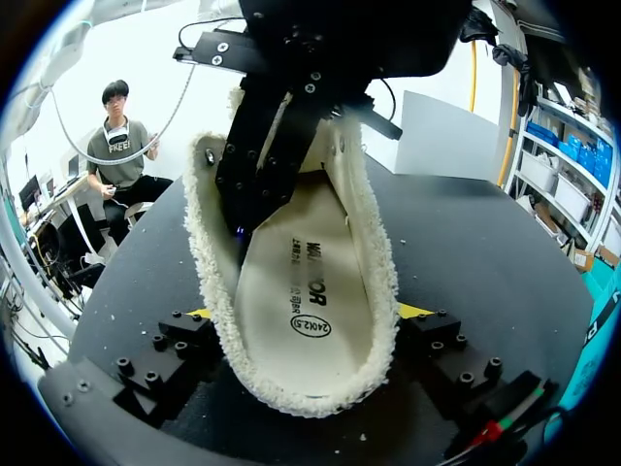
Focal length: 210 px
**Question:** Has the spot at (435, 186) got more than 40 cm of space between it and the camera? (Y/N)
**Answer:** N

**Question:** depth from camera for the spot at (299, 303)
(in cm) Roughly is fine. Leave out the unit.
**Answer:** 9

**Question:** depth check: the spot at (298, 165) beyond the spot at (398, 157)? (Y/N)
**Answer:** N

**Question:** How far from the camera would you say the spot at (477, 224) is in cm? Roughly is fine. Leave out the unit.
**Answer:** 19

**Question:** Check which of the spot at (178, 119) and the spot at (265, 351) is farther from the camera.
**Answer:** spot at (178, 119)

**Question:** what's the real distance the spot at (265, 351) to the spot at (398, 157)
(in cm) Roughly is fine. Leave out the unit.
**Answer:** 32

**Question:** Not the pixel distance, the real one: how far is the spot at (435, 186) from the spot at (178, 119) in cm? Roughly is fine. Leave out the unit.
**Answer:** 157

